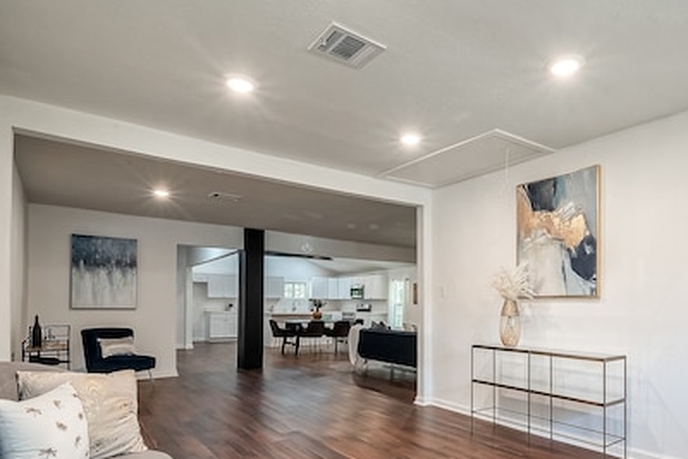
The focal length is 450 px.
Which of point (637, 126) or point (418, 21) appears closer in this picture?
point (418, 21)

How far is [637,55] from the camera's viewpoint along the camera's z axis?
233 centimetres

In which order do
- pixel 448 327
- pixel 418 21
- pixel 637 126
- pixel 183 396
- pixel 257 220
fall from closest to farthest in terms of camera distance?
pixel 418 21 → pixel 637 126 → pixel 448 327 → pixel 183 396 → pixel 257 220

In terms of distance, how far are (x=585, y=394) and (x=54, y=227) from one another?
269 inches

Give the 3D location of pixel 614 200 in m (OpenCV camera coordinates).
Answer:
(2.11, -0.22, 3.32)

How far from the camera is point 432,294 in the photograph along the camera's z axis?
16.4ft

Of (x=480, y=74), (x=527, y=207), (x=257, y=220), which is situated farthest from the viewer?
(x=257, y=220)

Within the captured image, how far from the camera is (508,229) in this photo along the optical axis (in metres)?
4.18

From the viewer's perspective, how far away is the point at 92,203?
6555 mm

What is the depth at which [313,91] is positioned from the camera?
297 centimetres

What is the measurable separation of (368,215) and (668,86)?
4.68 m

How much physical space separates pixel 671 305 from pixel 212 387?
5444 mm

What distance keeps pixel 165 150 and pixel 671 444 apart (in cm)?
425

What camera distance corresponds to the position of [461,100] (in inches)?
117

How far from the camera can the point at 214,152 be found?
3.96 m

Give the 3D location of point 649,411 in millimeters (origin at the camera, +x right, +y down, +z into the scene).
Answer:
(2184, 1302, 2879)

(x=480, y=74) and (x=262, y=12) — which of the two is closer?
(x=262, y=12)

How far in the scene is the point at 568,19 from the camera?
2088 mm

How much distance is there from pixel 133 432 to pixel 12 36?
2040 millimetres

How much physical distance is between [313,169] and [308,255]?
17.0 ft

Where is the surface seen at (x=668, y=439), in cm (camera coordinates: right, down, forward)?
(224, 145, 275)

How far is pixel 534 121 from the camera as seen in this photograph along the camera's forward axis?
10.6 feet
